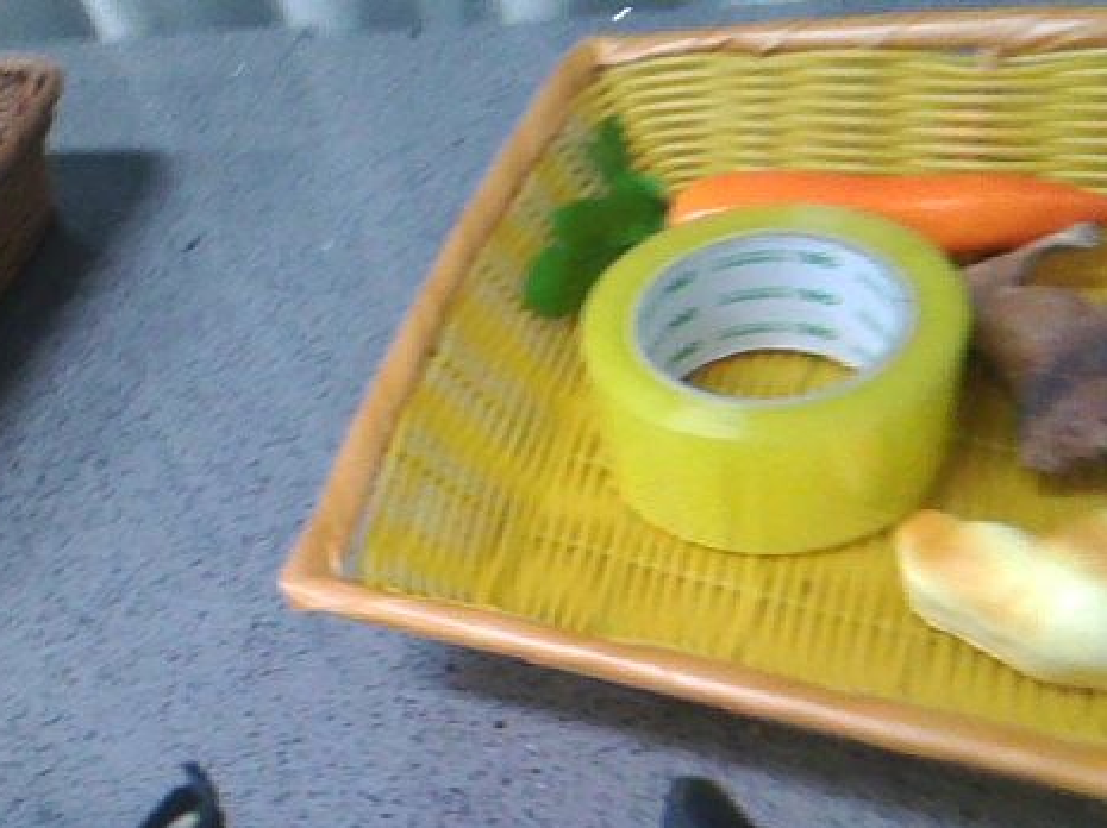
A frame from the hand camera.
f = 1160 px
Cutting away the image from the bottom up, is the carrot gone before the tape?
no
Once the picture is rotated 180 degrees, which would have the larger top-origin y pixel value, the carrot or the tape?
the carrot
